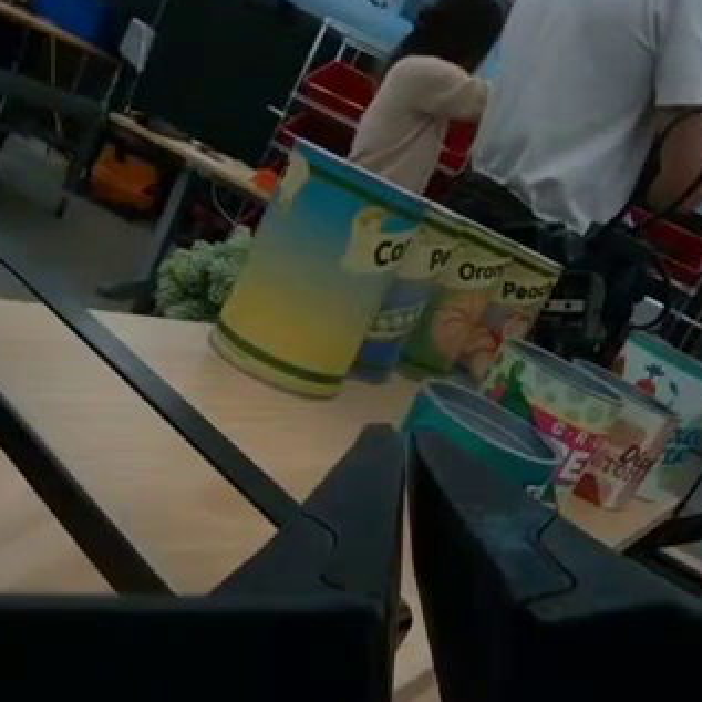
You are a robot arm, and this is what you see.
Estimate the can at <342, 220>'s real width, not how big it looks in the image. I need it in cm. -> I'd put it at 6.1 cm.
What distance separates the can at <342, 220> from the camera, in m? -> About 0.295 m from the camera.
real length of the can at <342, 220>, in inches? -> My estimate is 3.9 in.
